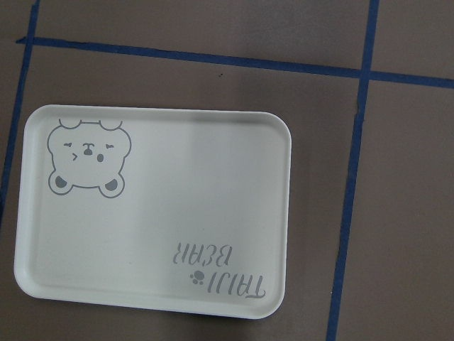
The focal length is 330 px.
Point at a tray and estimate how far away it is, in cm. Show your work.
Location: (153, 209)
Edges: (19, 205), (287, 216)
Span in the image = √((287 − 19)² + (216 − 205)²) = 268 px
Actual span ≈ 31.2 cm
Distance from the camera = focal length × actual span ÷ span in the image = 330 × 31.2 ÷ 268 = 38.4 cm
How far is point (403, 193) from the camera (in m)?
0.356
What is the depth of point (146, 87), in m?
0.387
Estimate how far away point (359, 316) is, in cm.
35.3
